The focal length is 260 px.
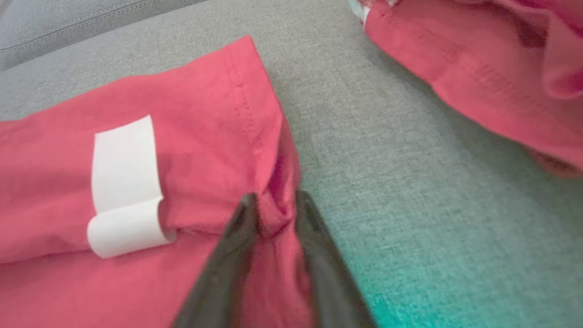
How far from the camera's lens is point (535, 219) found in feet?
0.305

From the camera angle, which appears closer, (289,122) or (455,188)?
(455,188)

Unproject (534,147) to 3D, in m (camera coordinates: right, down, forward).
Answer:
(0.072, -0.005, 0.080)

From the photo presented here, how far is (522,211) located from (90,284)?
0.158m

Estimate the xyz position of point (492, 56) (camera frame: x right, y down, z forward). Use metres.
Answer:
(0.065, -0.035, 0.090)

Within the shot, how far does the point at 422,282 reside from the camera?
0.085m

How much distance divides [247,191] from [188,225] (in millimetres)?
25

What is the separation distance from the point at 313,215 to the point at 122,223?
6.6 centimetres

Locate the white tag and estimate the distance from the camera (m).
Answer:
(126, 179), 0.091 m

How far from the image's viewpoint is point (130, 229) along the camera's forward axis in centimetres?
8.6

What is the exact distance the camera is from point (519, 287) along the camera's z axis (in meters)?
0.082

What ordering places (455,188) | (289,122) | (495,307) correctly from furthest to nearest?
(289,122) → (455,188) → (495,307)

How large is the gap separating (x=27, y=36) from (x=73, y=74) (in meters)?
0.282

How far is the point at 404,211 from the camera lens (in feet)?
0.319

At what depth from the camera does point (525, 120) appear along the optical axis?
0.275 feet

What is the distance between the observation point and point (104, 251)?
86 millimetres

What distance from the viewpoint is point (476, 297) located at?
0.267ft

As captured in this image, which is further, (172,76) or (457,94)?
(172,76)
